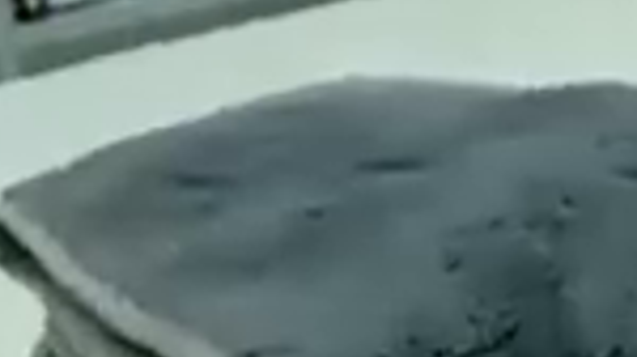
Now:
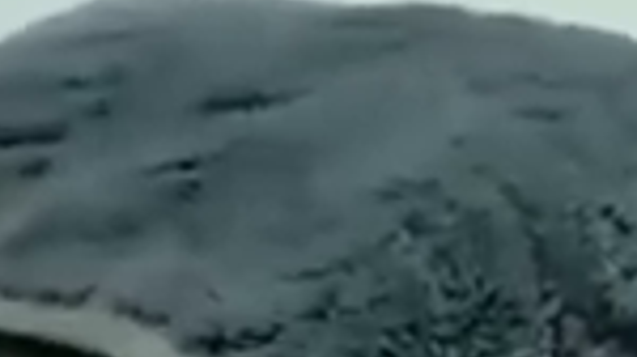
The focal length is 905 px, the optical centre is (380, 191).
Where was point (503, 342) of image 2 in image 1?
moved
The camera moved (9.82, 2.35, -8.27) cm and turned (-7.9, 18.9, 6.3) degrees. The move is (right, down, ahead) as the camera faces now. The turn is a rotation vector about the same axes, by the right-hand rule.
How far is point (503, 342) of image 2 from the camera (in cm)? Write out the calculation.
Match in image 1: it moved, so can't triangulate
Depth by eye ~ 11.4 cm
